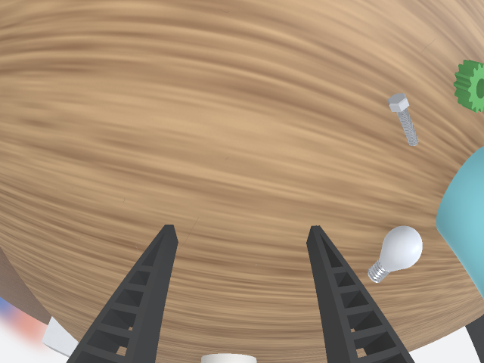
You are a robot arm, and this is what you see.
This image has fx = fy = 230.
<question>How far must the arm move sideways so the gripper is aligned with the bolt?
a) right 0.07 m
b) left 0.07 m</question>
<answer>a)</answer>
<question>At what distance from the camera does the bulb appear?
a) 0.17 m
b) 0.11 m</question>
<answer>b)</answer>
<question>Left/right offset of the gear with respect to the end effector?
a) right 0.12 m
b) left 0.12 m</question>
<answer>a)</answer>
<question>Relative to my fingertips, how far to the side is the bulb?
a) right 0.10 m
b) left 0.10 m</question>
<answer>a)</answer>
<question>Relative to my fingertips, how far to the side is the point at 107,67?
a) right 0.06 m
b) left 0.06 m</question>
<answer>b)</answer>
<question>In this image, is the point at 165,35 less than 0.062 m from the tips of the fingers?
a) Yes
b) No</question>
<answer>b)</answer>
